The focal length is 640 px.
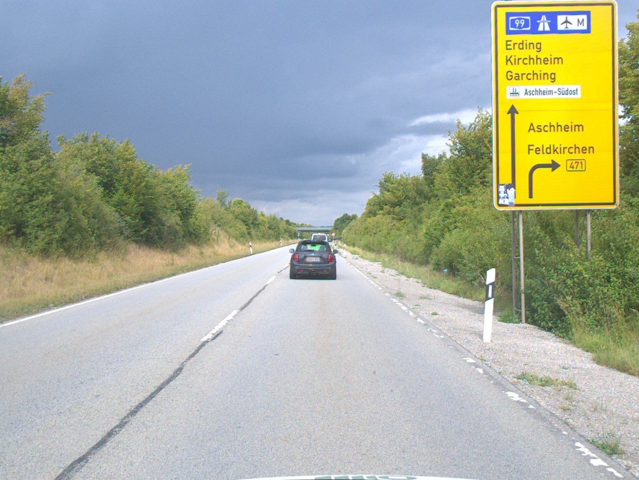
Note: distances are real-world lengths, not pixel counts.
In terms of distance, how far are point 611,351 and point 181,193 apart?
41480 millimetres

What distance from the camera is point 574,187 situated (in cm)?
1227

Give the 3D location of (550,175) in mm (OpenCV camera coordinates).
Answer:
(4420, -1168, 12251)

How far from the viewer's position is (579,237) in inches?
566

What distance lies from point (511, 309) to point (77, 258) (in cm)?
1823

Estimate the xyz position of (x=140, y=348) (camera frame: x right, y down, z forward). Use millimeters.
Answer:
(-2440, 1407, 8867)

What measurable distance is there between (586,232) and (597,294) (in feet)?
12.2

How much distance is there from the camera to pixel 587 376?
7.46 metres

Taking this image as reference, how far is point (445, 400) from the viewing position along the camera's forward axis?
6041mm

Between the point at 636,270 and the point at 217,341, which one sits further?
the point at 636,270

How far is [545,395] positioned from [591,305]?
6022mm

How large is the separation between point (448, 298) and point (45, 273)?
13340mm

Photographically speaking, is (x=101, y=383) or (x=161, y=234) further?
(x=161, y=234)

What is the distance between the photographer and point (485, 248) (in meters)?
21.1

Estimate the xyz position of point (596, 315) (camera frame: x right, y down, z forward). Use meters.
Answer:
(5.12, 1.32, 11.84)

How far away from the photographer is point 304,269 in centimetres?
2270

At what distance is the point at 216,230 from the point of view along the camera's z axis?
239 feet

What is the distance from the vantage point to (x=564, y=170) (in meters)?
12.3

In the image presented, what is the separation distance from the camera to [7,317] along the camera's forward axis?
12.0 m

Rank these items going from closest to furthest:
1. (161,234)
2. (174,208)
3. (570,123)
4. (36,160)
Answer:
(570,123) → (36,160) → (161,234) → (174,208)

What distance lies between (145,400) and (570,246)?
1113cm

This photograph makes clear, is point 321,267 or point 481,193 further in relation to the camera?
point 481,193

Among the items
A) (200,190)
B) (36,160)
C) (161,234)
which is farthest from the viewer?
(200,190)
